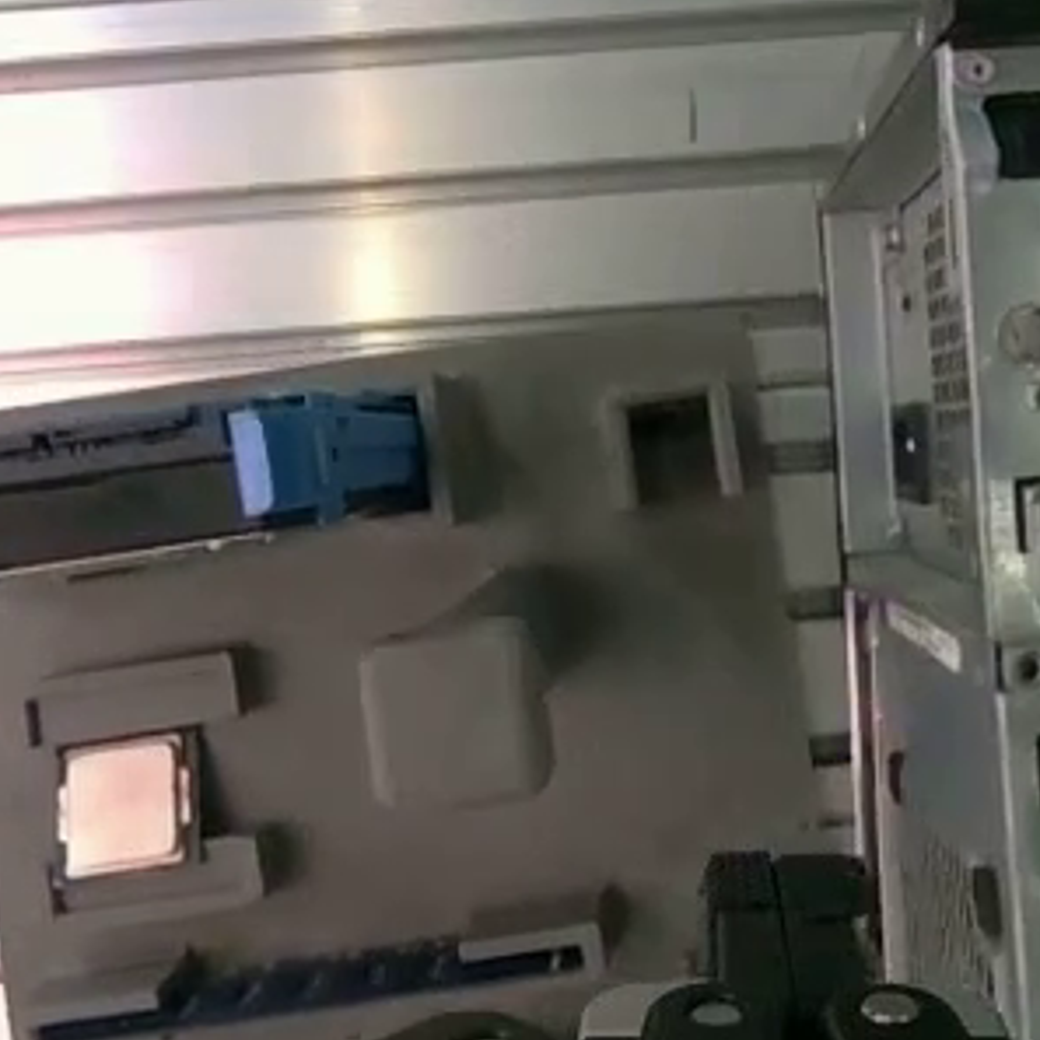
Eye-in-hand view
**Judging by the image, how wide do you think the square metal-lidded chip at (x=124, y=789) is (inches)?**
1.3 in.

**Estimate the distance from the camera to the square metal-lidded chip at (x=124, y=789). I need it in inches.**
13.9 in.

